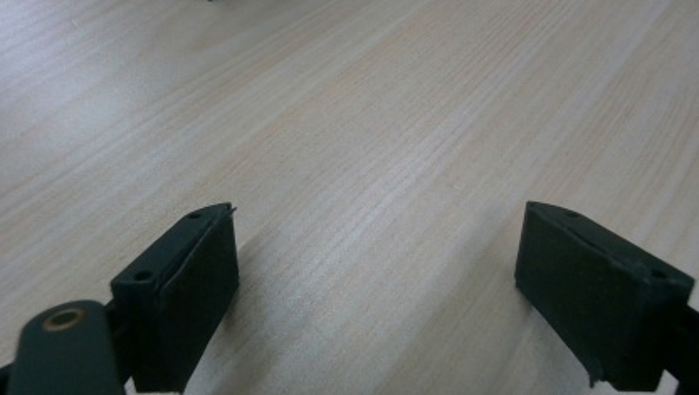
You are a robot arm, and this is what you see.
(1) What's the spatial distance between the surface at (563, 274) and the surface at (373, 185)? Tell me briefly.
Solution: The distance of the surface at (563, 274) from the surface at (373, 185) is about 6.0 centimeters.
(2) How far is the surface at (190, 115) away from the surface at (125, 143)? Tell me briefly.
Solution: The estimated distance from the surface at (125, 143) to the surface at (190, 115) is 2.4 centimeters.
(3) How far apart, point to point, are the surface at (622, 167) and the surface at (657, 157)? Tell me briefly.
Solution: distance from the surface at (622, 167) to the surface at (657, 157) is roughly 1.4 centimeters
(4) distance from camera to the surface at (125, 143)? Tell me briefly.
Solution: Looking through the camera, the surface at (125, 143) is about 12.5 centimeters away.
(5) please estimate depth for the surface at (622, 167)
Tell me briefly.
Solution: Measured from the camera, the surface at (622, 167) is 12.3 centimeters away.
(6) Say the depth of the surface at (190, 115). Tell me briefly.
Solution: The z-distance from the camera to the surface at (190, 115) is 13.2 centimeters.
